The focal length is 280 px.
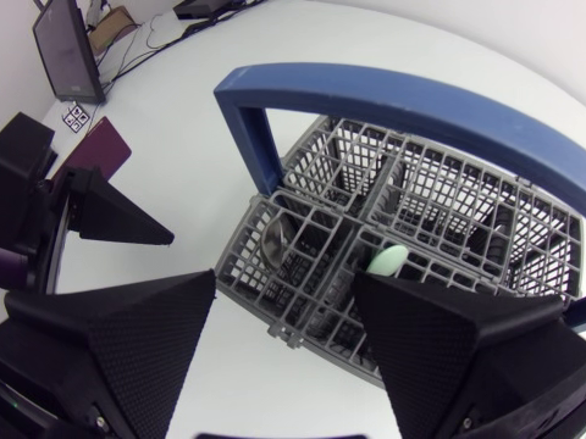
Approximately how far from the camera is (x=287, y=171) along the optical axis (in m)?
0.182

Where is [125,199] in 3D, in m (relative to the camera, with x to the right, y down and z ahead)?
(-0.122, -0.013, 0.175)

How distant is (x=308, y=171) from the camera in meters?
0.185

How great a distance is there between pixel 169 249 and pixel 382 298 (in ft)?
0.983

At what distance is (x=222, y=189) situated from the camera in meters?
0.342

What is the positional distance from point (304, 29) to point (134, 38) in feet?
2.619

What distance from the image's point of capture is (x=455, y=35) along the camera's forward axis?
0.386m

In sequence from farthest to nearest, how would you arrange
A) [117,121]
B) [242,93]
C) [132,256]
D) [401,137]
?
[117,121]
[132,256]
[401,137]
[242,93]

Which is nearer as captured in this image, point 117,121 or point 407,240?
point 407,240

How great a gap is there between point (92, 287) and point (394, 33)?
681 millimetres

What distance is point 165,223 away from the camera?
0.341 metres

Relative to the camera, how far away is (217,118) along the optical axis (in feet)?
1.331

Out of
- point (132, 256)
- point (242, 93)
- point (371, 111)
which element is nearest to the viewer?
point (371, 111)

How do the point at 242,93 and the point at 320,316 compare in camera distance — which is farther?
the point at 320,316

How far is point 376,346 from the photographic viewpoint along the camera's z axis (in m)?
0.090

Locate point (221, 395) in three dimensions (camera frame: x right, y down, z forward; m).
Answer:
(-0.071, 0.181, 0.235)

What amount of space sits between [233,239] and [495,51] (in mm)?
570

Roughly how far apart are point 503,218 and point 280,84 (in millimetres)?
157

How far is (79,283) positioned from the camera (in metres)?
0.336

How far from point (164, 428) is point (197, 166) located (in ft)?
1.156

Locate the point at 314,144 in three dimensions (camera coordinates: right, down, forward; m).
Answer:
(0.016, -0.055, 0.198)

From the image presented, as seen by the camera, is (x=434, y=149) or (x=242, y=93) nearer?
(x=242, y=93)

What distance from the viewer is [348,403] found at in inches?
8.26
